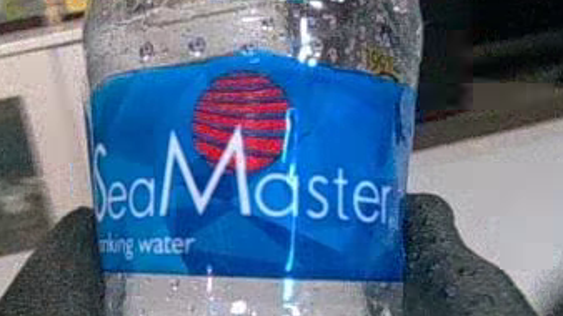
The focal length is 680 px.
Hey, how wide's the blue label? Give it in cm. No need to be exact. Tell me briefly. -> I'd estimate 3 cm.
How much distance separates the camera from the blue label? Give it in cm. No need to be exact. Tell me briefly. -> Roughly 8 cm from the viewpoint.
Along its longest axis, how long is the blue label? Give it in cm. No need to be exact. Tell me briefly. -> I'd say 4 cm.
